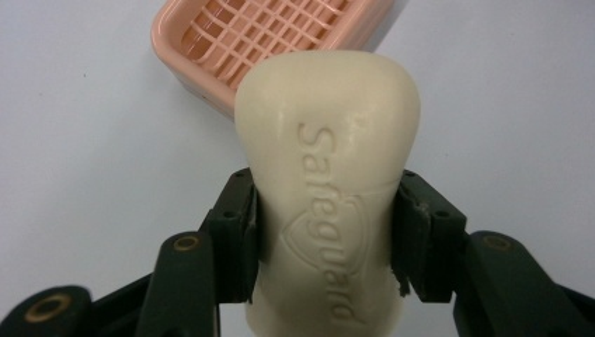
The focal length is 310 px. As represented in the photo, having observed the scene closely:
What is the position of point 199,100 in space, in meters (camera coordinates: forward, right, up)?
(0.177, -0.057, 0.040)

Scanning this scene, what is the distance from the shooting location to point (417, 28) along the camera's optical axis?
17.4cm

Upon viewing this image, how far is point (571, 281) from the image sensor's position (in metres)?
0.15

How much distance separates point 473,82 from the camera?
167 millimetres

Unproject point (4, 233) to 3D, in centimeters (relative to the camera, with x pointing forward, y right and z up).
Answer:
(17.6, -17.0, -3.8)

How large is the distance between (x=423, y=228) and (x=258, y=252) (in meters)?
0.04

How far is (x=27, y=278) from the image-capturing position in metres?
0.17

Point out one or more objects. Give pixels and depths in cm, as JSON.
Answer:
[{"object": "dish", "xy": [232, 35], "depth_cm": 17.2}]

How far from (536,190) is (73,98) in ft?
0.88

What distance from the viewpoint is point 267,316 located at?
0.286 ft

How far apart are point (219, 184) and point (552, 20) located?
20.6 centimetres

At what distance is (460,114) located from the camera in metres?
0.17

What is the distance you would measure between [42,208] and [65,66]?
88mm

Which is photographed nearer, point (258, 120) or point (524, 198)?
point (258, 120)

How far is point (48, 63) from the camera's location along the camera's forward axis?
19.0cm

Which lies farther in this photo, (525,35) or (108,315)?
(525,35)

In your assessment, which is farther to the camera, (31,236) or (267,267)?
(31,236)

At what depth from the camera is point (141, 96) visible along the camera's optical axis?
0.18m
